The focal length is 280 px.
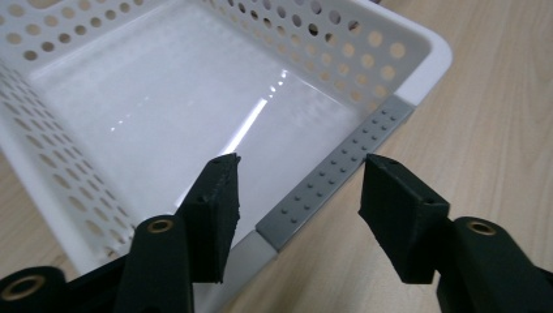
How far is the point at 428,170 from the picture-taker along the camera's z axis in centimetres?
18.1

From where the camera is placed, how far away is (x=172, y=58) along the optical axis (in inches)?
9.35

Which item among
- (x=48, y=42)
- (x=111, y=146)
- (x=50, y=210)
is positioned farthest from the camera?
(x=48, y=42)

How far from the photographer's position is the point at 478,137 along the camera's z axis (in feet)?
0.629

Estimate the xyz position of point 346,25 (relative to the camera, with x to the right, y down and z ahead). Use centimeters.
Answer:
(4.4, -8.1, 17.3)

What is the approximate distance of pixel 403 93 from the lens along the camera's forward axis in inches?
4.45

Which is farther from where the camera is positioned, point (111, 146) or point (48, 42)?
point (48, 42)

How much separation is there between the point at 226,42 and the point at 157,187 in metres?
0.140

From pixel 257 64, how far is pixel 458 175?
16.6 cm

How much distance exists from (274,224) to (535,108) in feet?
0.747

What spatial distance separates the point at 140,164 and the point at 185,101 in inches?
2.33

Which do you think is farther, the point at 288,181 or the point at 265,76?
the point at 265,76

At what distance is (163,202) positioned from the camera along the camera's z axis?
0.573 feet

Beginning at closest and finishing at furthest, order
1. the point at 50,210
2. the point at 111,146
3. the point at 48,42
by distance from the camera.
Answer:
the point at 50,210, the point at 111,146, the point at 48,42

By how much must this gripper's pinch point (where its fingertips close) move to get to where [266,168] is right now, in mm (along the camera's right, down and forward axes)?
(-16, 2, 72)

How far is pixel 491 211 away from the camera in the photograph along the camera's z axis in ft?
0.543

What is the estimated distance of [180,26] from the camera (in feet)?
0.842

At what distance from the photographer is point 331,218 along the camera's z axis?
0.550ft

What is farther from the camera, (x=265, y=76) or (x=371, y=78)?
(x=265, y=76)

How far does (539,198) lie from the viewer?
0.552 ft

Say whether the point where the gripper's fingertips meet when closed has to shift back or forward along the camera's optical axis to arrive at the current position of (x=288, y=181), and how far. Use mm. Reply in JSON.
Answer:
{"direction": "forward", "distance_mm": 66}

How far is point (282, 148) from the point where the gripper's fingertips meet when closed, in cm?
8.0

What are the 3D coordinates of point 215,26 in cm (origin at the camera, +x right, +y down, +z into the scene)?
(-5.4, -11.8, 25.6)

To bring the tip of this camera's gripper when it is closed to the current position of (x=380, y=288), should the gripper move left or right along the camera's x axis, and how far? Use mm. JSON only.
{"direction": "right", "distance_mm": 45}

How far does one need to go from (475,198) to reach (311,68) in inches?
5.53

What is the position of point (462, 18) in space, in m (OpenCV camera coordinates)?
(0.171, -0.126, 0.256)

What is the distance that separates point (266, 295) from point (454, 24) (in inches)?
10.85
